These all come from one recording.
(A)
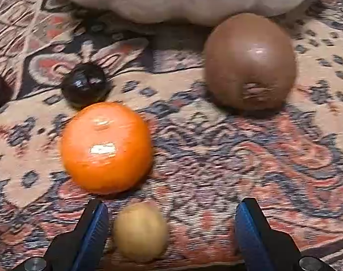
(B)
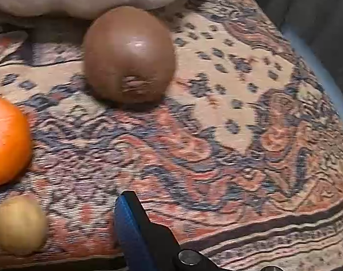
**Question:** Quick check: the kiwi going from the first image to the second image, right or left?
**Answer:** Left

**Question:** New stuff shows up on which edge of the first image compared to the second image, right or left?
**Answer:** Left

